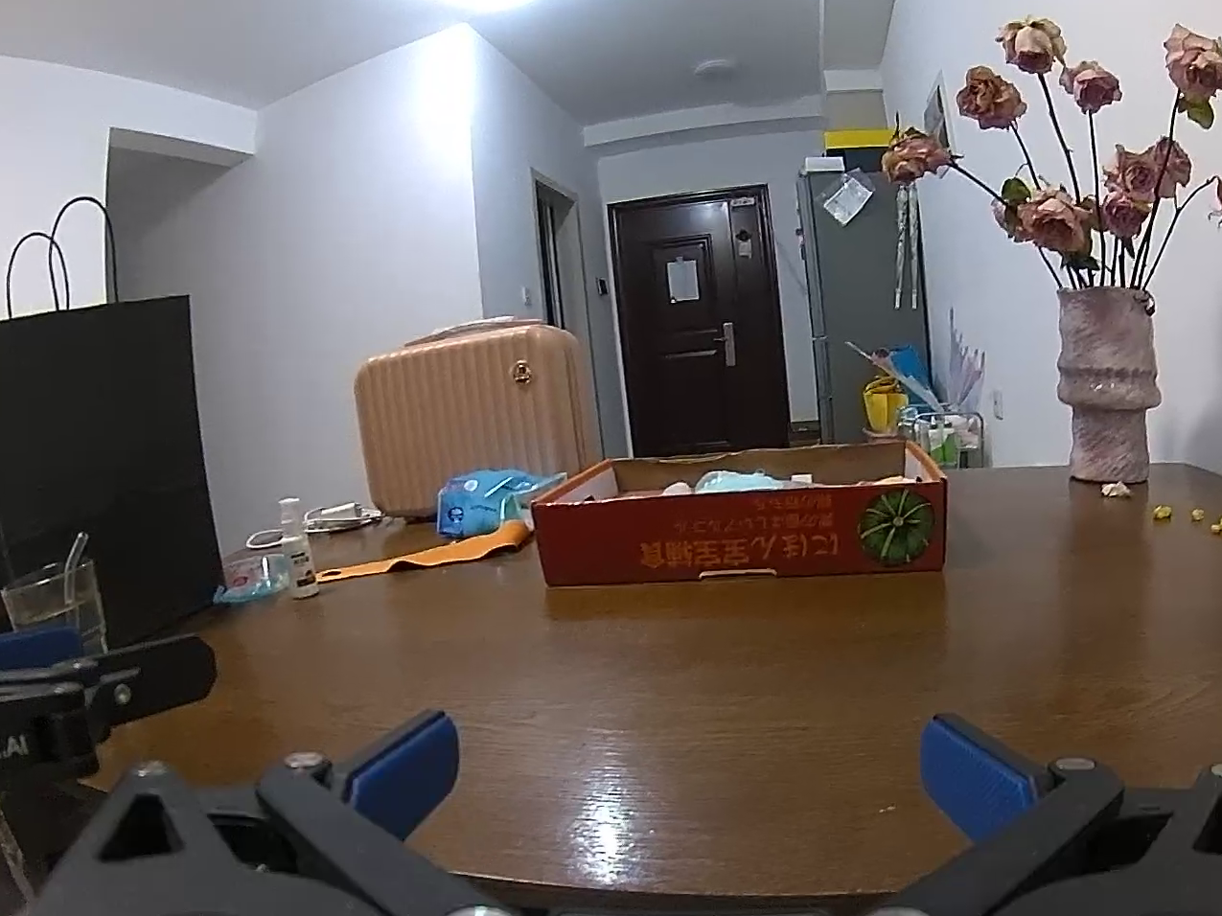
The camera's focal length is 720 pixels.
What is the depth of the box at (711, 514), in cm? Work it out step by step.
True size ≈ 32.3 cm
Edges: (535, 521), (945, 505)
Size in the image = √((945 - 535)² + (521 - 505)²) = 410 px
Depth = focal length × true size / size in the image = 720 × 32.3 / 410 = 56.7 cm
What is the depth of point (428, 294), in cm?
296.1
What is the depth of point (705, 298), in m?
4.919
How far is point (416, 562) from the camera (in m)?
0.694
